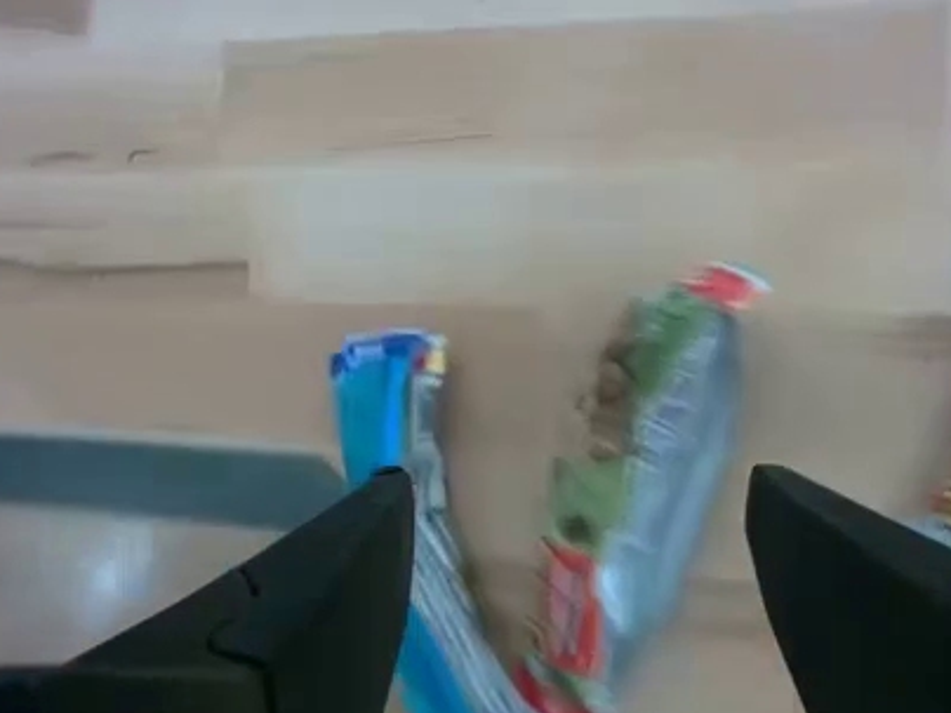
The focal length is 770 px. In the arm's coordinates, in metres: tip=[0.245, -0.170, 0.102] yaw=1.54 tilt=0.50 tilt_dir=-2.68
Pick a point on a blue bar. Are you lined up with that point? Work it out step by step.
Blue bar: at (443, 615)
Going straight down, the gripper lands at: (656, 473)
Error right in the image: about -0.056 m
Error up in the image: about -0.038 m
Image right, in the arm's axes = (cos(yaw), sin(yaw)) = (cos(1.54), sin(1.54)) = (0.031, 1.000)
Image up, in the arm's axes = (-sin(yaw), cos(yaw)) = (-1.000, 0.031)
Move = error right * image right + error up * image up = -0.056 * (0.031, 1.000) + (-0.038) * (-1.000, 0.031) = (0.036, -0.057) m
New position = tip + move = (0.245, -0.170) + (0.036, -0.057) = (0.281, -0.227) m
Distance to move = sqrt(0.036^2 + (-0.057)^2) = 0.067 m
Lined up (within 0.02 m)? 0.067 >= 0.02, so no
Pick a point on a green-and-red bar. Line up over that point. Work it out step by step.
Green-and-red bar: at (634, 511)
Going straight down, the gripper lands at: (656, 473)
Error right in the image: about -0.006 m
Error up in the image: about -0.010 m
Image right, in the arm's axes = (cos(yaw), sin(yaw)) = (cos(1.54), sin(1.54)) = (0.031, 1.000)
Image up, in the arm's axes = (-sin(yaw), cos(yaw)) = (-1.000, 0.031)
Move = error right * image right + error up * image up = -0.006 * (0.031, 1.000) + (-0.010) * (-1.000, 0.031) = (0.010, -0.006) m
New position = tip + move = (0.245, -0.170) + (0.010, -0.006) = (0.255, -0.176) m
Distance to move = sqrt(0.010^2 + (-0.006)^2) = 0.012 m
Lined up before moving (within 0.02 m)? 0.012 < 0.02, so yes
